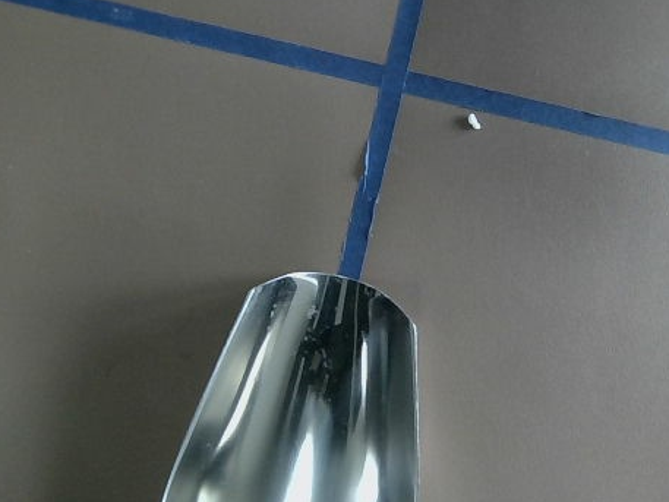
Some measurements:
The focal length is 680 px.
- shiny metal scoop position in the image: 293,476
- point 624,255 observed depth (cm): 29.2
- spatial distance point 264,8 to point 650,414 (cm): 24.7
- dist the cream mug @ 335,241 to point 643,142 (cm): No cream mug in view.
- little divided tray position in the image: Not found.
